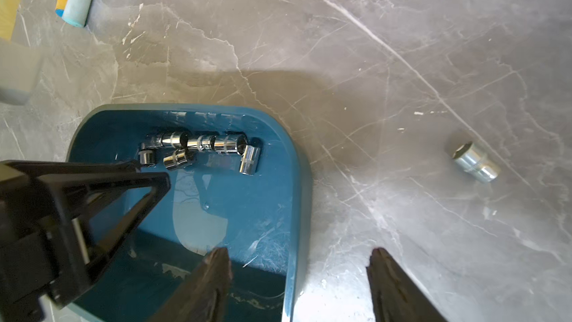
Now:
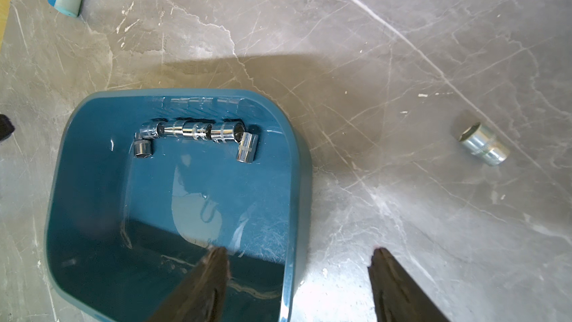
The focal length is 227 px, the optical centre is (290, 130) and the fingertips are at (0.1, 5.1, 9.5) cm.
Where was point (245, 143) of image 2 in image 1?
[247, 155]
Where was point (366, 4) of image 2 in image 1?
[365, 24]
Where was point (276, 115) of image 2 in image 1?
[278, 131]
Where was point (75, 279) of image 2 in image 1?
[78, 287]
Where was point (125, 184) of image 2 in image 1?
[128, 193]
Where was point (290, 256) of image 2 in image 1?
[292, 266]
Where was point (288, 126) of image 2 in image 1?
[289, 141]
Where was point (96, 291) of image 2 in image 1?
[100, 300]
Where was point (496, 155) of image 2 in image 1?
[488, 173]
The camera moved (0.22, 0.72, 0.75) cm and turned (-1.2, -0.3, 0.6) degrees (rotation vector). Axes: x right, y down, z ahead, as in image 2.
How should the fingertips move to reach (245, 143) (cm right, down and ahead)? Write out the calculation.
Match in image 1: (247, 155)
Lens distortion: small
Corrected for the turn = (247, 155) rotated by (1.2, 0.3, -0.6) degrees = (249, 151)
Parallax in y = 151 - 143 = 8 px, too small to triangulate
Estimated depth ≈ 20.4 cm
Right of the camera ≈ -4.1 cm
Down from the camera ≈ 1.0 cm
From the fingertips = (right, down, depth) - fingertips = (-4.1, 1.0, 20.4) - (0.1, 5.1, 9.5) = (-4.2, -4.1, 10.9) cm
Between the fingers? no
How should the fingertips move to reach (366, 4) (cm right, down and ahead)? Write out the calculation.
Match in image 1: (365, 24)
Lens distortion: small
Corrected for the turn = (365, 24) rotated by (1.2, 0.3, -0.6) degrees = (366, 17)
Parallax in y = 17 - 4 = 13 px
Pixels from centre = 17 - 130 = -113 px
Depth = (focal length · move down - pixels from centre · move ahead) / parallax = (227 · 0.72 - (-113) · 0.75) / 13 = (163.44 - (-84.75)) / 13 = 248.19 / 13 = 19.1 cm
Right of the camera ≈ 6.4 cm
Down from the camera ≈ -9.9 cm
From the fingertips = (right, down, depth) - fingertips = (6.4, -9.9, 19.1) - (0.1, 5.1, 9.5) = (6.3, -15.0, 9.6) cm
Between the fingers? no
